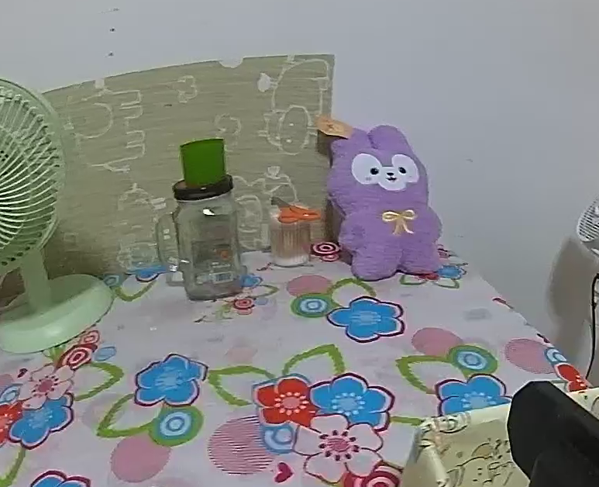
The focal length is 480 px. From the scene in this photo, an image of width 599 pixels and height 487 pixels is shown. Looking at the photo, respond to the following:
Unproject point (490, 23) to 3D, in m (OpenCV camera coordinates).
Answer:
(0.274, -0.361, 0.651)

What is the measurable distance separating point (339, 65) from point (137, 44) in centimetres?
28.0

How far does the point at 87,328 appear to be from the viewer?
21.29 inches

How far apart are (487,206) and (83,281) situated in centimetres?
64.1

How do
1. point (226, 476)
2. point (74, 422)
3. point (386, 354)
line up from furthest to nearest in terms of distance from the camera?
point (386, 354)
point (74, 422)
point (226, 476)

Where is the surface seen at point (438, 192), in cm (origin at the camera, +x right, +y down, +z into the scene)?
(21.8, -8.6, 74.2)

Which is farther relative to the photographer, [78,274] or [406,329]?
[78,274]

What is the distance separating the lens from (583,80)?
70.6cm

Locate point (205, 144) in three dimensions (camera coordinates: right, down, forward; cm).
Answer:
(-10.8, -11.5, 53.4)

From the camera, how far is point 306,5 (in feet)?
1.998

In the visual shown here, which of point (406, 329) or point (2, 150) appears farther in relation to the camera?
point (406, 329)

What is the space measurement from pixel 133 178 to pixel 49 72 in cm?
20.7

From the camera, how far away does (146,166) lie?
0.650m

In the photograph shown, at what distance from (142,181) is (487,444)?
1.882 ft

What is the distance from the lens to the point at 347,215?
0.620m

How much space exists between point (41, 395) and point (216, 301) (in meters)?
0.238

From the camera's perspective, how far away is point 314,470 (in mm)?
319

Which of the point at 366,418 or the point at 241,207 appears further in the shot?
the point at 241,207

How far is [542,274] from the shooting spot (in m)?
0.837

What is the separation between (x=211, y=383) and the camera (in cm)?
42.4

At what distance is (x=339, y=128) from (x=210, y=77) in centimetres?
19.3

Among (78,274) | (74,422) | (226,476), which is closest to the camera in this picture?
(226,476)

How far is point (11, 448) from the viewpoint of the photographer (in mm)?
355
